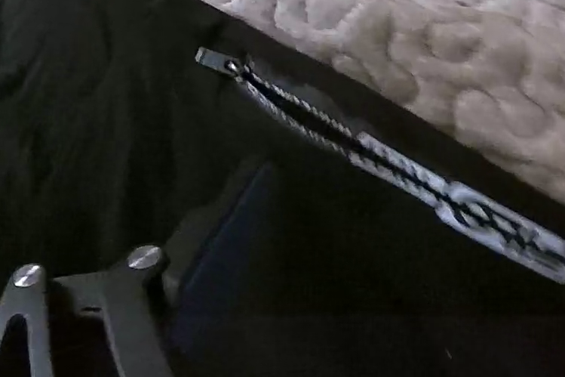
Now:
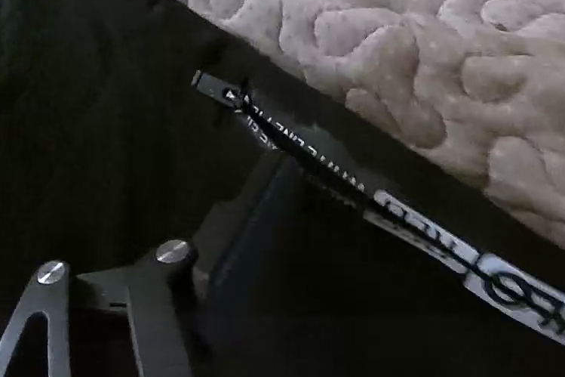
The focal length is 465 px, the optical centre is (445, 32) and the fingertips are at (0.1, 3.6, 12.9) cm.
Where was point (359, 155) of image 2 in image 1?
[345, 107]
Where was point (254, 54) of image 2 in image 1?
[251, 31]
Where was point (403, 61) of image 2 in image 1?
[380, 30]
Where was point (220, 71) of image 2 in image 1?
[220, 47]
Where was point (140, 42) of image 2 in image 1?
[144, 27]
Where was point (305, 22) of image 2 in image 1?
[296, 1]
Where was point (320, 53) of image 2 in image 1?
[310, 27]
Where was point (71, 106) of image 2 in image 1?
[76, 90]
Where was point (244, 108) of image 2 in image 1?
[244, 76]
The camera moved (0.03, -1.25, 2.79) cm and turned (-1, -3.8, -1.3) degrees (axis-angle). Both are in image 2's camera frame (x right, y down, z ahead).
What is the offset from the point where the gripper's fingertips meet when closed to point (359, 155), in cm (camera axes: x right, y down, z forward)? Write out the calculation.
Match in image 1: (345, 107)
Lens distortion: small
With the camera's turn undone = (345, 107) rotated by (1, 3.8, 1.3) degrees = (376, 96)
Parallax in y = 96 − 155 = -59 px
Pixels from centre = 96 − 32 = 64 px
Depth = (focal length × move down − pixels from centre × move ahead) ÷ parallax = (465 × (-1.25) − 64 × 2.79) ÷ (-59) = (-581.25 − 178.56) ÷ (-59) = -759.81 ÷ (-59) = 12.9 cm
Right of the camera = (x − centre x) × depth ÷ focal length = (359 − 445) × 12.9 ÷ 465 = -2.4 cm
Down from the camera = (y − centre y) × depth ÷ focal length = (155 − 32) × 12.9 ÷ 465 = 3.4 cm
Offset = (right, down, depth) − fingertips = (-2.4, 3.4, 12.9) − (0.1, 3.6, 12.9) = (-2.5, -0.2, 0.0) cm
Between the fingers? maybe
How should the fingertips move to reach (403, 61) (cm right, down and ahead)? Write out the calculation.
Match in image 1: (380, 30)
Lens distortion: small
With the camera's turn undone = (380, 30) rotated by (1, 3.8, 1.3) degrees = (411, 21)
Parallax in y = 21 − 61 = -40 px
Pixels from centre = 21 − 32 = -11 px
Depth = (focal length × move down − pixels from centre × move ahead) ÷ parallax = (465 × (-1.25) − (-11) × 2.79) ÷ (-40) = (-581.25 − (-30.69)) ÷ (-40) = -550.56 ÷ (-40) = 13.8 cm
Right of the camera = (x − centre x) × depth ÷ focal length = (403 − 445) × 13.8 ÷ 465 = -1.2 cm
Down from the camera = (y − centre y) × depth ÷ focal length = (61 − 32) × 13.8 ÷ 465 = 0.9 cm
Offset = (right, down, depth) − fingertips = (-1.2, 0.9, 13.8) − (0.1, 3.6, 12.9) = (-1.3, -2.7, 0.9) cm
Between the fingers? no
